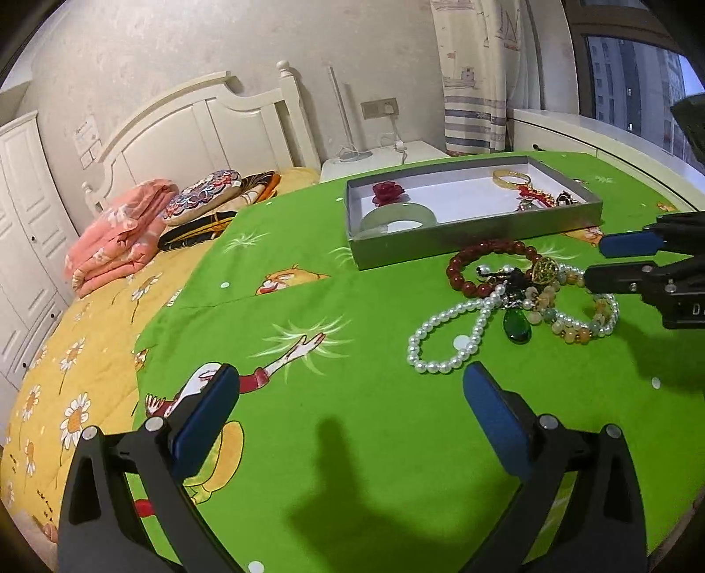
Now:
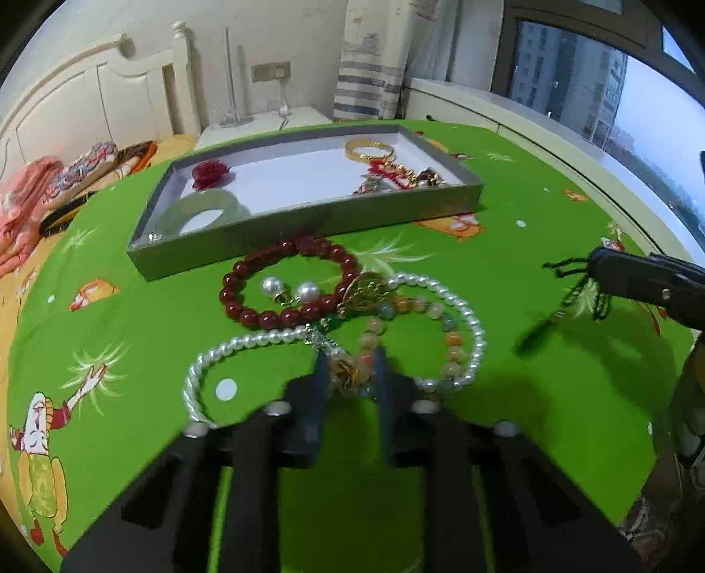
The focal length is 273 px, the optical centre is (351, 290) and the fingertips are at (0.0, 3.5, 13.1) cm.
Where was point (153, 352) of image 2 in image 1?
[381, 320]
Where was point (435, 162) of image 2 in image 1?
[563, 186]
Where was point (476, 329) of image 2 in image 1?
[613, 301]
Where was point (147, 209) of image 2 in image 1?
[348, 213]
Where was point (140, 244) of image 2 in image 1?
[365, 236]
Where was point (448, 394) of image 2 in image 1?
[597, 337]
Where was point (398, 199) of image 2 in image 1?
[551, 213]
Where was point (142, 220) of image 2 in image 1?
[349, 221]
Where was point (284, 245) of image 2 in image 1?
[481, 245]
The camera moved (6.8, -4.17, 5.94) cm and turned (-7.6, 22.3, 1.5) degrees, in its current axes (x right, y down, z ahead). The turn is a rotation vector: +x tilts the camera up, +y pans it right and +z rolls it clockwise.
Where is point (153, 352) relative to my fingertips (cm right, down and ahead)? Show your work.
Match in image 1: (381, 320)
Lens distortion: too large to triangulate
Depth by eye ≈ 13.0 cm
Right of the camera ≈ -12.1 cm
Down from the camera ≈ 3.8 cm
Offset = (right, down, depth) - fingertips = (-12.1, 3.8, 13.0) - (0.0, 3.5, 13.1) = (-12.1, 0.3, -0.1) cm
Is that point where the fingertips would close? no
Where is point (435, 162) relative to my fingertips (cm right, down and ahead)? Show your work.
Match in image 1: (563, 186)
Lens distortion: too large to triangulate
Depth by eye ≈ 26.2 cm
Right of the camera ≈ 9.1 cm
Down from the camera ≈ -13.8 cm
Offset = (right, down, depth) - fingertips = (9.1, -13.8, 26.2) - (0.0, 3.5, 13.1) = (9.1, -17.3, 13.1) cm
Is that point where the fingertips would close? no
